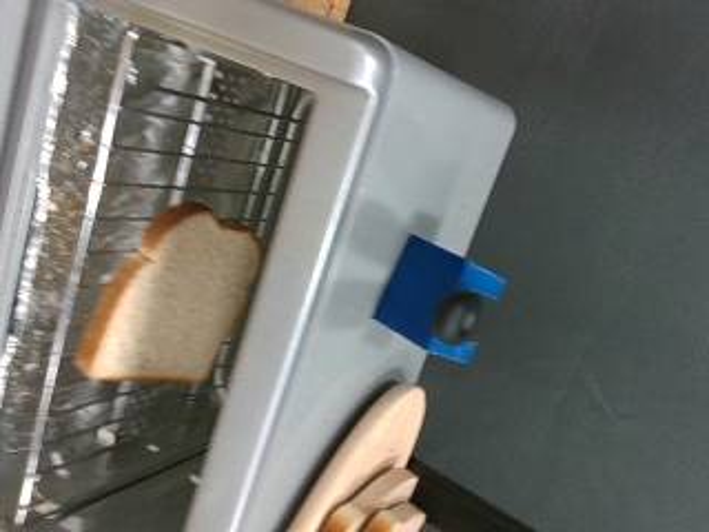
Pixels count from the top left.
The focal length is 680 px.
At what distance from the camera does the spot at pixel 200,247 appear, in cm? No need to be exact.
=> About 37 centimetres.
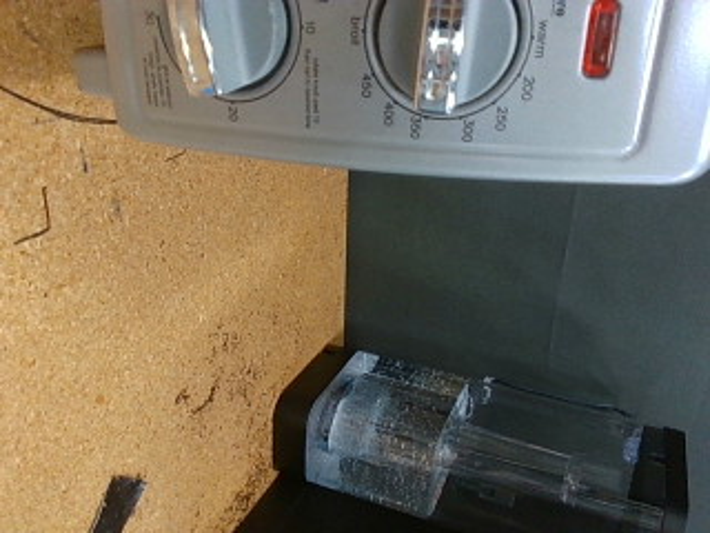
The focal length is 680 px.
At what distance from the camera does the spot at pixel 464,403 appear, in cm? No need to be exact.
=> About 59 centimetres.
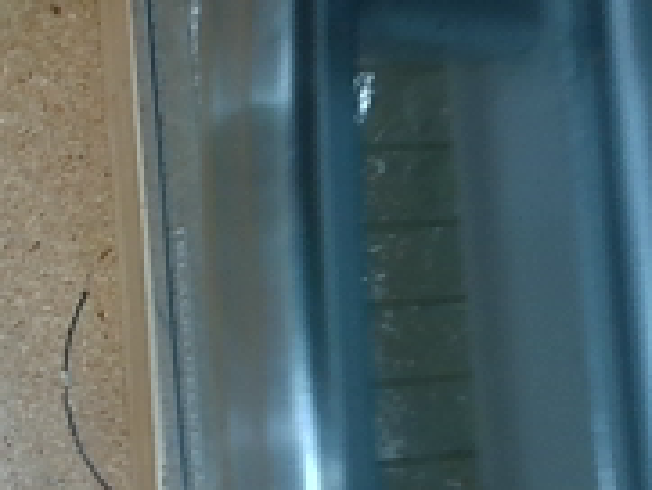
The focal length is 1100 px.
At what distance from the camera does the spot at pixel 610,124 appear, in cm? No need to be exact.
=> About 15 centimetres.
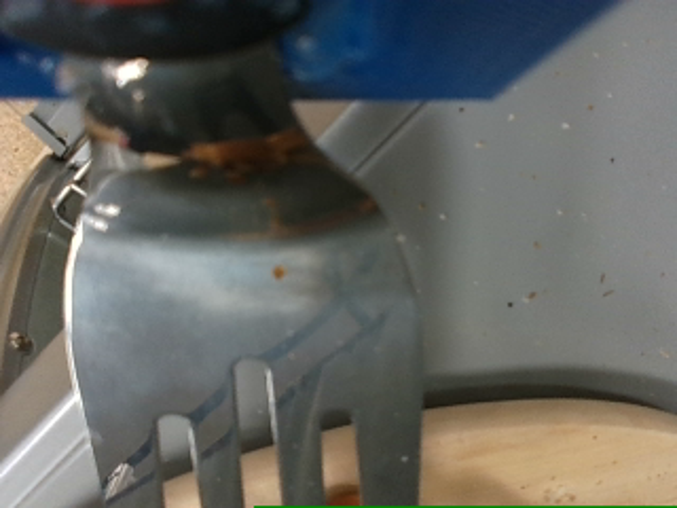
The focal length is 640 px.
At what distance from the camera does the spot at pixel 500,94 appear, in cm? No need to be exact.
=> About 12 centimetres.
